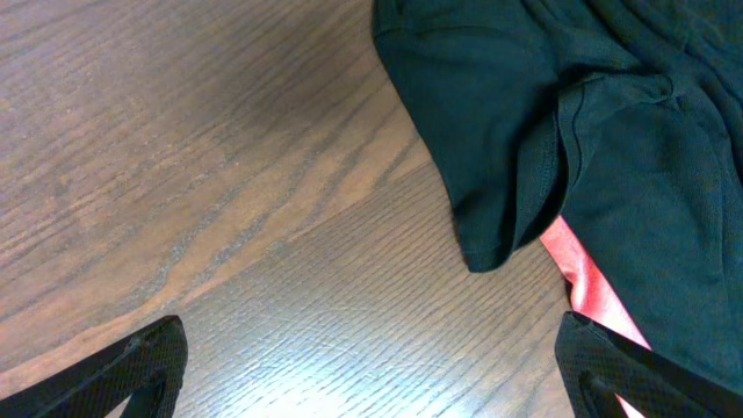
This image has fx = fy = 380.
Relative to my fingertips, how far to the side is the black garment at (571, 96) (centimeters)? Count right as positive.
+12.7
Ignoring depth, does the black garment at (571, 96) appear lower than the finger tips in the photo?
no
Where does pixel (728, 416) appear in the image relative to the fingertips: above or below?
below
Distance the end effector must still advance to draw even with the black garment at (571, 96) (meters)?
0.172
